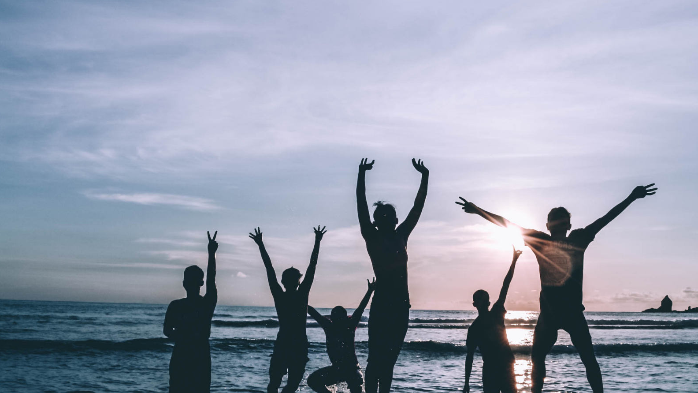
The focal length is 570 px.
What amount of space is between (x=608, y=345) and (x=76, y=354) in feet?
75.0

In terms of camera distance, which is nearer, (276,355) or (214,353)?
(276,355)

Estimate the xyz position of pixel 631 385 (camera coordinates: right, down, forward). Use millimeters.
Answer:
(6618, 4440, 13064)

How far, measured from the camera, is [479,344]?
733cm

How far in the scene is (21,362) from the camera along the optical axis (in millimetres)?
16482

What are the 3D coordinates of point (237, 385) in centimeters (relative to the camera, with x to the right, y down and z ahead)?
(-254, 433, 1292)

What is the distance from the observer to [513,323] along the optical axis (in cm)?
5142

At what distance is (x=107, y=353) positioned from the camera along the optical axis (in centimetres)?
1962

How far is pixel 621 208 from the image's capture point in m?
5.51

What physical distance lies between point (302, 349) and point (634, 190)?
468 centimetres

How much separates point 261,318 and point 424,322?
52.7 feet

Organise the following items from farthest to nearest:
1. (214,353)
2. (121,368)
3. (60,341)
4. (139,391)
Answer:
(60,341)
(214,353)
(121,368)
(139,391)

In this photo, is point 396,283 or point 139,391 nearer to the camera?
point 396,283

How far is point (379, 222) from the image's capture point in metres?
5.49

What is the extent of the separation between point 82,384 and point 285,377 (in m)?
5.64

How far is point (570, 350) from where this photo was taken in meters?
23.9

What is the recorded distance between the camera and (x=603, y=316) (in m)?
74.1

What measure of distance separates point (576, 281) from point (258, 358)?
14620 millimetres

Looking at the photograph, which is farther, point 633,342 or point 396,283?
point 633,342

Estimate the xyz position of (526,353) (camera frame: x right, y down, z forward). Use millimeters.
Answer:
(7515, 6662, 23687)

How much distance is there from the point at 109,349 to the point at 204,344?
1734cm

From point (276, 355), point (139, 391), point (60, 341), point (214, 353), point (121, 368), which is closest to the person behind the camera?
point (276, 355)

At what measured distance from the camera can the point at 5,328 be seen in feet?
98.5
